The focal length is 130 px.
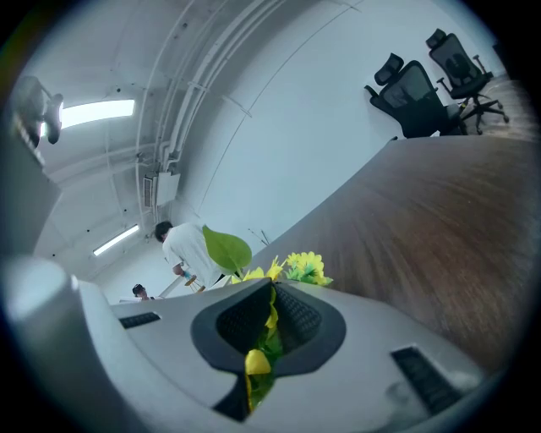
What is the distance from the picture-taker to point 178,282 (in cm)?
309.5

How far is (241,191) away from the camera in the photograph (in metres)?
2.169

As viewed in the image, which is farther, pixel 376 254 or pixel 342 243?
pixel 342 243

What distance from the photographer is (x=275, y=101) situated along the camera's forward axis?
1340mm

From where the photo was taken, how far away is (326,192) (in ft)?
5.378

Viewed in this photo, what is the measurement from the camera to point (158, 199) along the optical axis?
7.282 ft

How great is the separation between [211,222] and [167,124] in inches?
90.23

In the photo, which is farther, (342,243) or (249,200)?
(249,200)

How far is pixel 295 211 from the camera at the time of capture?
6.395ft

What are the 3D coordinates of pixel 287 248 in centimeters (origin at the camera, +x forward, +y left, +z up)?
(57.0, -7.7, -15.8)

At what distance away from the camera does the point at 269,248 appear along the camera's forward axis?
824 millimetres

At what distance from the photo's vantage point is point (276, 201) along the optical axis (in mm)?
1994

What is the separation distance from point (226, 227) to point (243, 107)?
2.266 metres

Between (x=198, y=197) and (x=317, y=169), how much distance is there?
2540 mm

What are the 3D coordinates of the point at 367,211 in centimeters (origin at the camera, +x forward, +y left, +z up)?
(29.0, -25.4, 0.5)

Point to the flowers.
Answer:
(300,267)

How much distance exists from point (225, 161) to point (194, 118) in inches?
43.57

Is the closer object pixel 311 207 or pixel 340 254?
pixel 340 254
